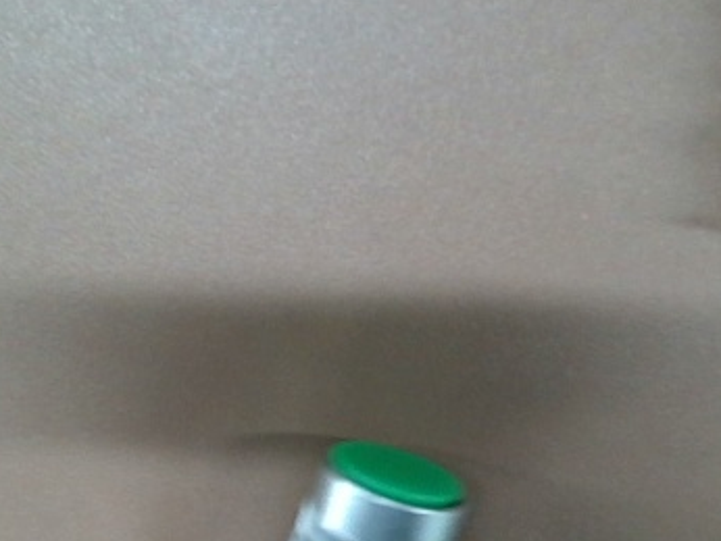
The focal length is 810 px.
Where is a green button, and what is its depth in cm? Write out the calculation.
Pixel: (384, 471)
Opposite edges: (330, 453), (464, 497)
Size in pixels = sqrt((464 - 330)^2 + (497 - 453)^2) = 141 px
Physical size: about 2.4 cm
Depth = focal length * physical size / size in pixels = 810 * 2.4 / 141 = 13.8 cm
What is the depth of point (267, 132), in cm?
13.6
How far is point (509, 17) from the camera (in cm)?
13.2
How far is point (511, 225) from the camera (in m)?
0.14
